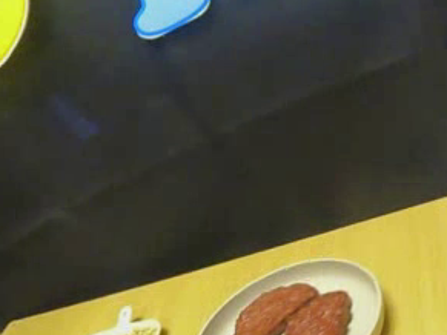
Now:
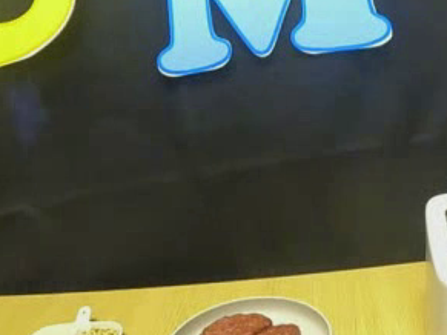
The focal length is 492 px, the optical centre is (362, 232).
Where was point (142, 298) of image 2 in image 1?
[181, 287]
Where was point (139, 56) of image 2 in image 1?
[113, 27]
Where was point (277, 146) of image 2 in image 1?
[294, 84]
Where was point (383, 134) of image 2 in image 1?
[415, 43]
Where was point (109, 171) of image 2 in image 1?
[123, 154]
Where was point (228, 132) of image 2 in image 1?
[234, 81]
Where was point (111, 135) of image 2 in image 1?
[112, 117]
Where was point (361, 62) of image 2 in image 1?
out of view
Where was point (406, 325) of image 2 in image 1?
out of view
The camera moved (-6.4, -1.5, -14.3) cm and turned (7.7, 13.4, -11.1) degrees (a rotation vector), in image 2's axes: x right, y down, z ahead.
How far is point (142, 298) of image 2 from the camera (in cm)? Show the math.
In image 1: (181, 287)
Lens distortion: too large to triangulate
Depth by eye: about 73.0 cm
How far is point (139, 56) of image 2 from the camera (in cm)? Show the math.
In image 1: (113, 27)
Lens distortion: too large to triangulate
Depth by eye: about 66.9 cm
